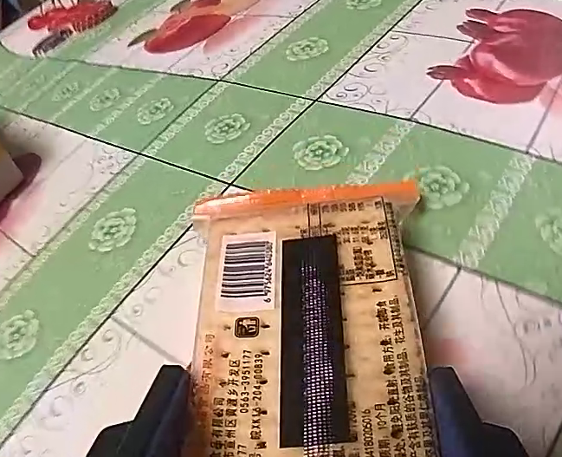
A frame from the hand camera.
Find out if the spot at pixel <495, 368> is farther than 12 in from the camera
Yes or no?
No.
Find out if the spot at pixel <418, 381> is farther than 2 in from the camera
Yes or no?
Yes.
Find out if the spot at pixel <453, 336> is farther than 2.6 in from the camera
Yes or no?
Yes.
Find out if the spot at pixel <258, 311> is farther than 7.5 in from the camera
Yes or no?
No.
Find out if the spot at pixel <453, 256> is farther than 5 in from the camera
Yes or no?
Yes.
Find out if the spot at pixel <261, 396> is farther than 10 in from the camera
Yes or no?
No.
